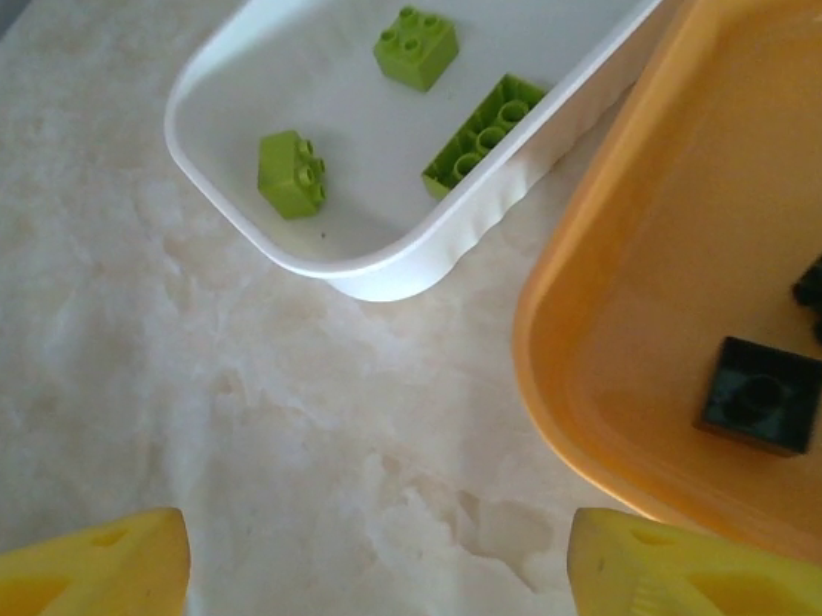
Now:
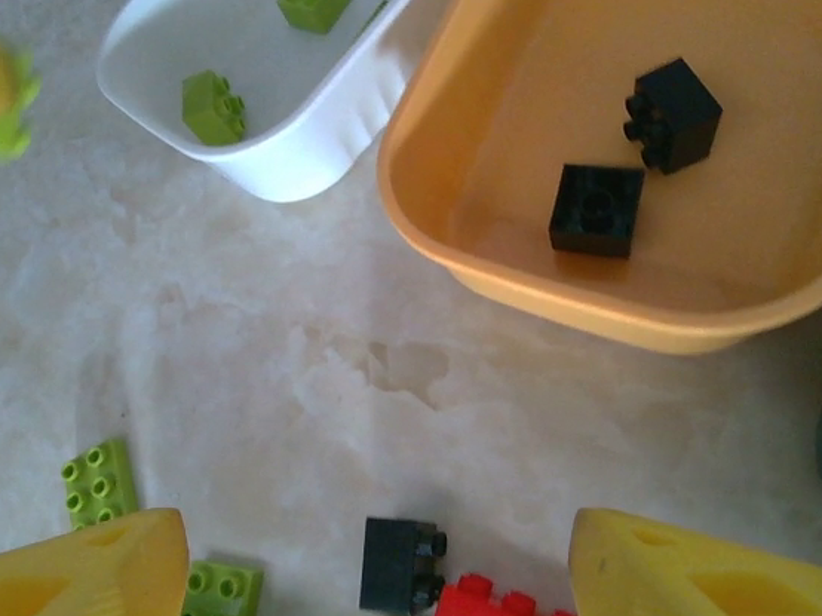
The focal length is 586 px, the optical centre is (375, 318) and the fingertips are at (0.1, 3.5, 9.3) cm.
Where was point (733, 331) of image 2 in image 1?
out of view
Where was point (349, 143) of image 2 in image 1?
[454, 251]
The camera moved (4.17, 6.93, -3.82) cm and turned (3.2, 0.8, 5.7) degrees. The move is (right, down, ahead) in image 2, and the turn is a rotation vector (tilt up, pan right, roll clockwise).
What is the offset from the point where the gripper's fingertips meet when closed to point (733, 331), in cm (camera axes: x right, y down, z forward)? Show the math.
In image 1: out of view, so can't triangulate
Estimated depth: about 16.5 cm
Right of the camera = (x - centre x) * depth / focal length = (733 - 375) * 16.5 / 586 = 10.1 cm
Down from the camera = (y - centre y) * depth / focal length = (331 - 318) * 16.5 / 586 = 0.4 cm
Offset = (right, down, depth) - fingertips = (10.1, 0.4, 16.5) - (0.1, 3.5, 9.3) = (10.0, -3.1, 7.2) cm
If I closed now, would that point be between the fingertips? no
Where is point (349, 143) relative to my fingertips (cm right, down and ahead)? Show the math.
In image 1: (454, 251)
Lens distortion: small
With the camera's turn undone = (454, 251) rotated by (-3.2, -0.8, -5.7) degrees = (440, 277)
Disparity in y = 277 - 143 = 134 px
Pixels from centre = 277 - 318 = -41 px
Depth = (focal length * move down - pixels from centre * move ahead) / disparity = (586 * 6.93 - (-41) * (-3.82)) / 134 = (4060.98 - 156.62) / 134 = 3904.36 / 134 = 29.1 cm
Right of the camera = (x - centre x) * depth / focal length = (349 - 375) * 29.1 / 586 = -1.3 cm
Down from the camera = (y - centre y) * depth / focal length = (143 - 318) * 29.1 / 586 = -8.7 cm
Offset = (right, down, depth) - fingertips = (-1.3, -8.7, 29.1) - (0.1, 3.5, 9.3) = (-1.4, -12.2, 19.8) cm
If I closed now, would that point be between the fingertips? no
